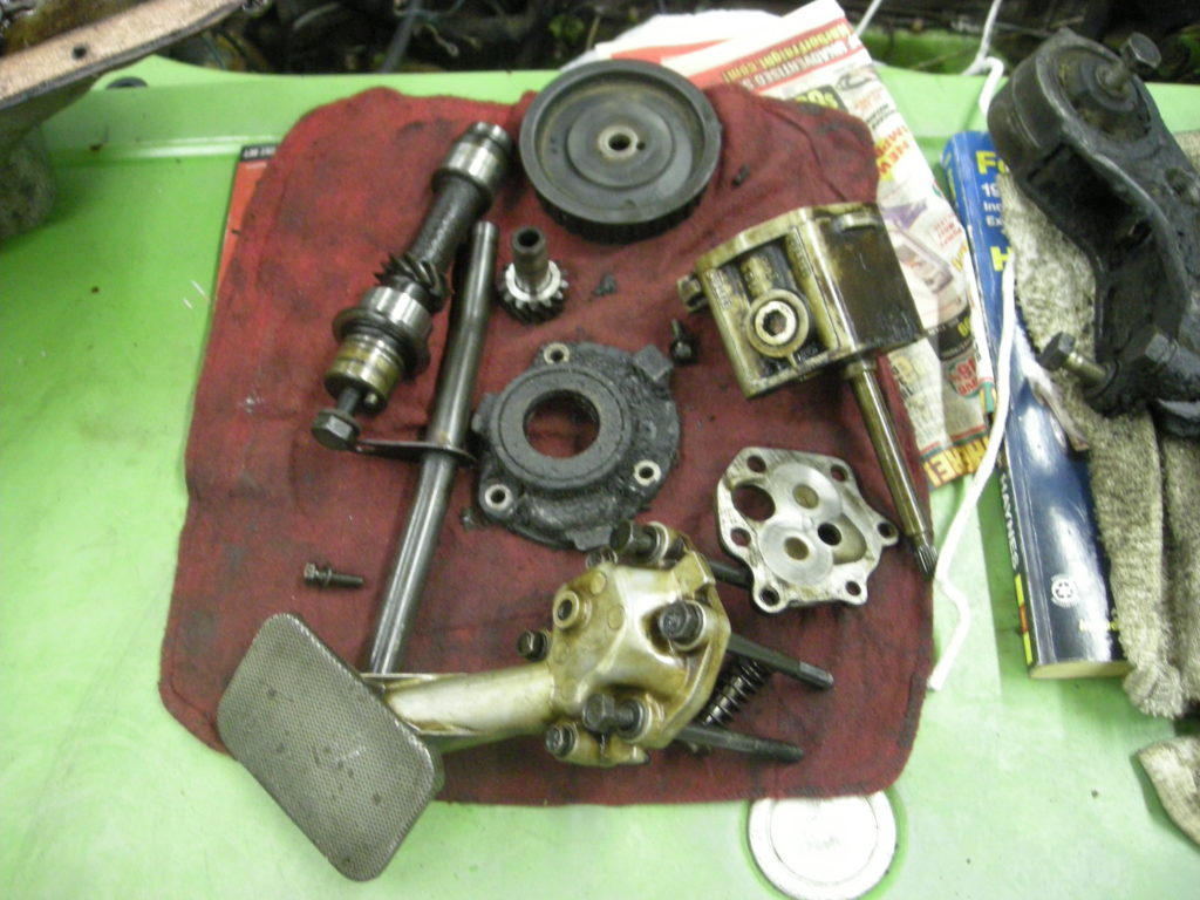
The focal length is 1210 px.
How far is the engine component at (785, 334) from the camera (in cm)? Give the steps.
Endpoints: (717, 247), (932, 574)
Physical span ~ 17.9 cm
Span in pixels = sqrt((932 - 717)**2 + (574 - 247)**2) = 391 px
Depth = focal length * physical span / span in pixels = 1210 * 17.9 / 391 = 55.4 cm
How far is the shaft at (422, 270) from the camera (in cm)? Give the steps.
Endpoints: (477, 122), (340, 450)
Physical span ~ 16.7 cm
Span in pixels = sqrt((477 - 340)**2 + (450 - 122)**2) = 355 px
Depth = focal length * physical span / span in pixels = 1210 * 16.7 / 355 = 56.9 cm
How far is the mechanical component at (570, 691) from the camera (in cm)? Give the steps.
Endpoints: (287, 817), (818, 668)
Physical span ~ 21.9 cm
Span in pixels = sqrt((818 - 287)**2 + (817 - 668)**2) = 552 px
Depth = focal length * physical span / span in pixels = 1210 * 21.9 / 552 = 48.0 cm
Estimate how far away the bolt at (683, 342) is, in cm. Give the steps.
Endpoints: (678, 319), (678, 365)
Physical span ~ 2.2 cm
Span in pixels = 365 - 319 = 46 px
Depth = focal length * physical span / span in pixels = 1210 * 2.2 / 46 = 57.9 cm
